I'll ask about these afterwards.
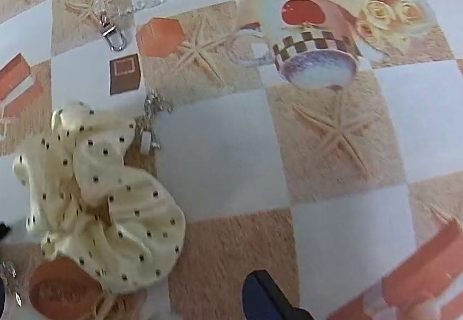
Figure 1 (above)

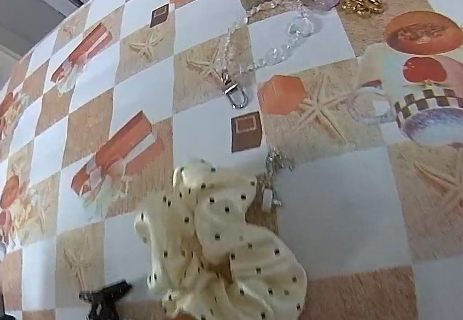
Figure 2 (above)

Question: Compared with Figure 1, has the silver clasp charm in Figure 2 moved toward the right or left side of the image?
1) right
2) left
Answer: 1)

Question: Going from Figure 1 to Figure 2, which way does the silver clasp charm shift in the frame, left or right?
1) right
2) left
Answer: 1)

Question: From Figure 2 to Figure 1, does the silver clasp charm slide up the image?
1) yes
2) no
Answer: 1)

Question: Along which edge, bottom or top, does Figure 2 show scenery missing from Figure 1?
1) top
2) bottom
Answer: 1)

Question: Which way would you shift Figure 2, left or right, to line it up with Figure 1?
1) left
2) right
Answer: 1)

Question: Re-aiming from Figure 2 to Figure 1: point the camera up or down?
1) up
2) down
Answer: 2)

